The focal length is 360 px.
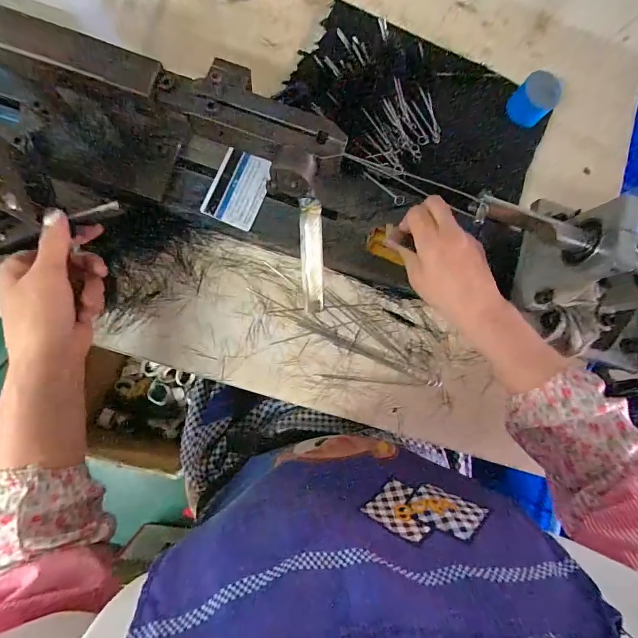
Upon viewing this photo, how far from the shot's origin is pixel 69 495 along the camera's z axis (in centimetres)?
28.6

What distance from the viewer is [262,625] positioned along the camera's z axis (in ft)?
0.546

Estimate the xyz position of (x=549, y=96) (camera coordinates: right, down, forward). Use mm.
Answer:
(275, -265, 430)

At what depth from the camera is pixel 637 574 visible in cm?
21.9

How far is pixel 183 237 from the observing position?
0.407 metres

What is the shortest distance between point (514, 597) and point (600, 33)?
678 millimetres

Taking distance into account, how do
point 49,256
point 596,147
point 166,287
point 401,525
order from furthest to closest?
1. point 596,147
2. point 166,287
3. point 49,256
4. point 401,525

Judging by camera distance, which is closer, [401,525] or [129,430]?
[401,525]

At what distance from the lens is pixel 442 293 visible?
335 mm

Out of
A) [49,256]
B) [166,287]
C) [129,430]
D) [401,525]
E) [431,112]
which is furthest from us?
[129,430]

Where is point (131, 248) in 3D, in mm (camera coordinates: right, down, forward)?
(-205, -77, 394)

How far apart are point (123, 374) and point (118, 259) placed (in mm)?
646

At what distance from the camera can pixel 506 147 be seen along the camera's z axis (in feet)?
1.514

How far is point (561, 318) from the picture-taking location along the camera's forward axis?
14.04 inches

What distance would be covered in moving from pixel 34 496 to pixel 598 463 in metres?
0.445

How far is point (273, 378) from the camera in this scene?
0.409m

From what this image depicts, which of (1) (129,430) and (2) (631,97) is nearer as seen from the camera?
(2) (631,97)

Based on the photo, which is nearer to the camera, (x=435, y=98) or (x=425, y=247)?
(x=425, y=247)

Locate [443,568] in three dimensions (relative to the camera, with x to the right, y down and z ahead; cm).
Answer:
(6.8, 13.6, 19.7)

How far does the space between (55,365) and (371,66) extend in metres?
0.438

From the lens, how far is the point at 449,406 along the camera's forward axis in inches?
17.18

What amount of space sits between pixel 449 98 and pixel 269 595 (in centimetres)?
52.6

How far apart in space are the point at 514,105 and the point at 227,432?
542 millimetres
